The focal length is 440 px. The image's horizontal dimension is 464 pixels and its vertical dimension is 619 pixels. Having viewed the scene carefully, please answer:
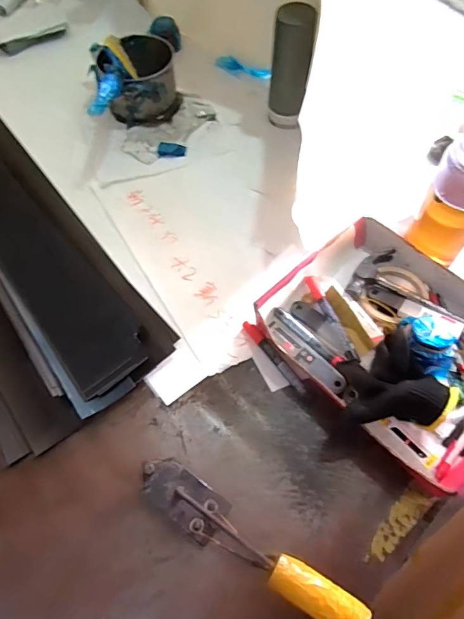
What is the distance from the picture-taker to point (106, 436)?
53.7 cm

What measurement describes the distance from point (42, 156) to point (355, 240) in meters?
0.55

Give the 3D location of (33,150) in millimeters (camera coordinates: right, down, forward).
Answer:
(-348, -279, 765)

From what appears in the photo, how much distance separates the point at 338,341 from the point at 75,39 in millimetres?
889

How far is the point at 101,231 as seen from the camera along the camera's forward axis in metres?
0.68

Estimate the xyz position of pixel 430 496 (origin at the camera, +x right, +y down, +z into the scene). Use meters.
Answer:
(0.226, 0.214, 0.498)

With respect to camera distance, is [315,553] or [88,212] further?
[88,212]

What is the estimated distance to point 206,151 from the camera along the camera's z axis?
2.552 ft

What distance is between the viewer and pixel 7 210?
2.202 ft

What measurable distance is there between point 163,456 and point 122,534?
9.3 centimetres

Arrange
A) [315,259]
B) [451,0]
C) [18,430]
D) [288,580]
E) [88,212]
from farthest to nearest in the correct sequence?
[451,0] → [88,212] → [315,259] → [18,430] → [288,580]

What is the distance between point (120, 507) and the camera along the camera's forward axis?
49.6 centimetres

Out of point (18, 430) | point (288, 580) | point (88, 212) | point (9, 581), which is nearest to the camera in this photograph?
point (288, 580)

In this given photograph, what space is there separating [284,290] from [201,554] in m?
0.34

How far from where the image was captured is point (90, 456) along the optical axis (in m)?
0.53

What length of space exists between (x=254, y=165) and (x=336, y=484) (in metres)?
0.53

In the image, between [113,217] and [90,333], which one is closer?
[90,333]

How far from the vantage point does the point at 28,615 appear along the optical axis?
45.0cm

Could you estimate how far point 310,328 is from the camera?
59.2cm

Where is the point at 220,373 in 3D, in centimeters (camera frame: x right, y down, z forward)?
(-1.6, 8.4, 57.7)

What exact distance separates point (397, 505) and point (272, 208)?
0.46m

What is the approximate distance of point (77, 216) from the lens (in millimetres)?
685

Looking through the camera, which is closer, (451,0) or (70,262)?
(70,262)
